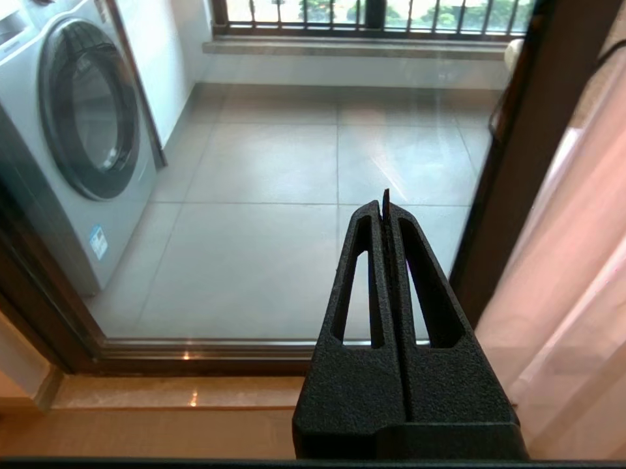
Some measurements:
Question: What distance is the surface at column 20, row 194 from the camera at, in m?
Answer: 0.750

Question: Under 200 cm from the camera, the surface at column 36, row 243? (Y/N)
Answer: Y

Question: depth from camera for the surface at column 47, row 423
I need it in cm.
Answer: 107.6

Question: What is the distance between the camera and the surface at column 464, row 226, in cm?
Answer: 72.6

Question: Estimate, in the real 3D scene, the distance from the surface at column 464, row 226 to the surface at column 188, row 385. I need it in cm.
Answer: 83.3

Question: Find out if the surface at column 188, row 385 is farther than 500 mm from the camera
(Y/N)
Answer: Y

